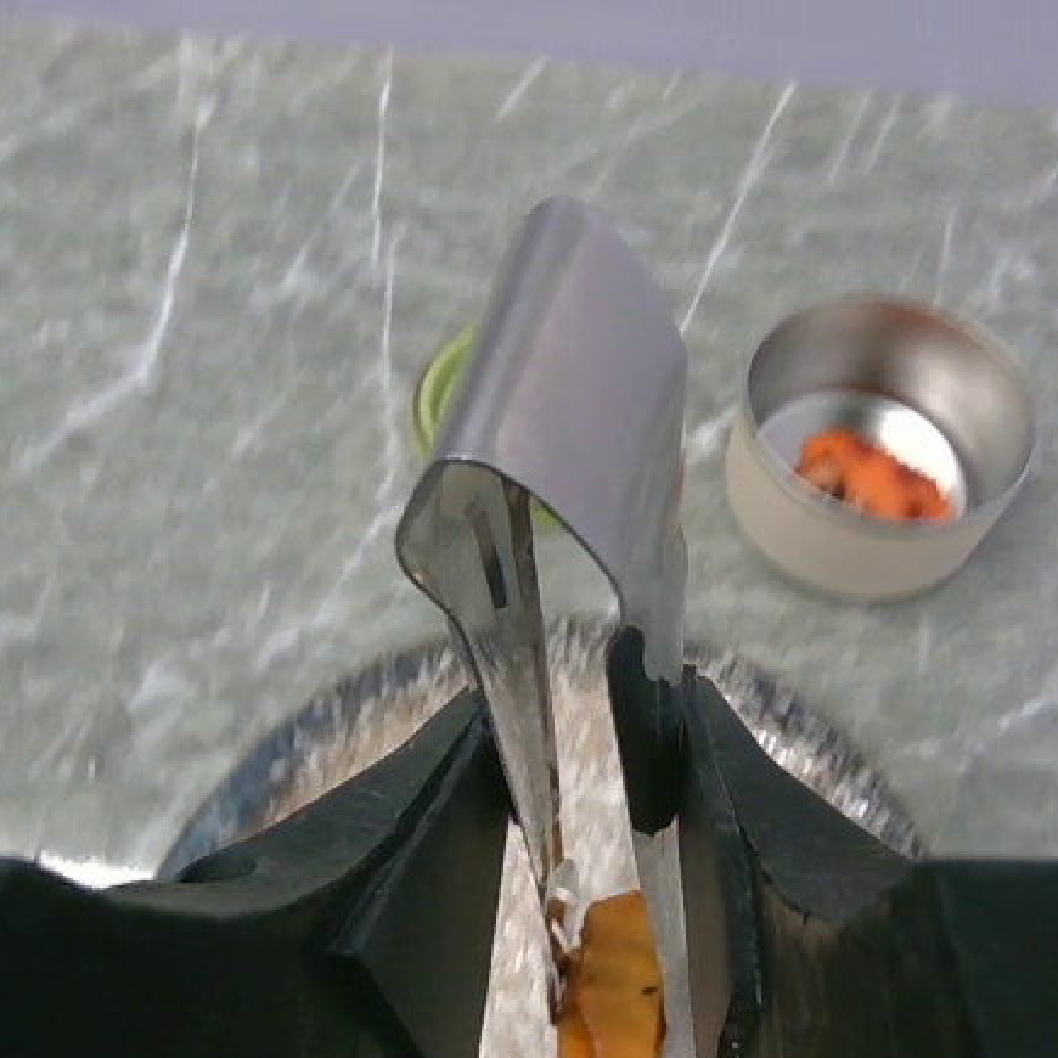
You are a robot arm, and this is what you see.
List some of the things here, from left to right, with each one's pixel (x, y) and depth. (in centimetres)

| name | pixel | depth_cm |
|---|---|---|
| green cup | [439, 383] | 43.0 |
| orange food piece | [845, 465] | 39.7 |
| metal bowl | [942, 395] | 41.6 |

